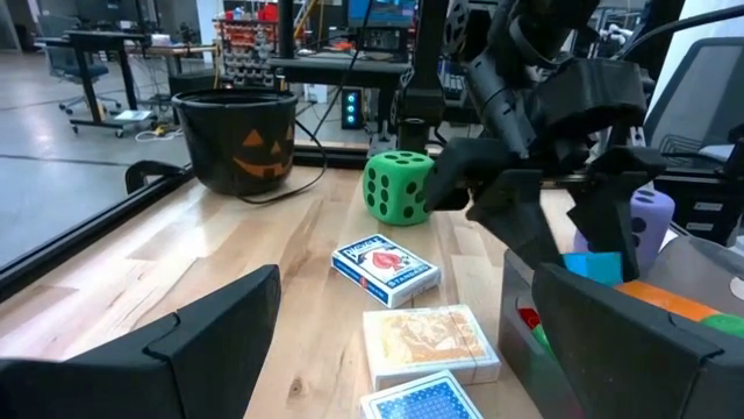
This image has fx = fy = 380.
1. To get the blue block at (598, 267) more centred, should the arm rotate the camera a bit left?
no
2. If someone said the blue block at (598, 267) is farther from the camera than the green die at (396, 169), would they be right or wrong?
wrong
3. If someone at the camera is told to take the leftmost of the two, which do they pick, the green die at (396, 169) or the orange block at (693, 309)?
the green die
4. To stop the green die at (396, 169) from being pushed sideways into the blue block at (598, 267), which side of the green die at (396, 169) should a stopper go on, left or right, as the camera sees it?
right
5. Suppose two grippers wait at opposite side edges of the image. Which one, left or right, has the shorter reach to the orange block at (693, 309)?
right
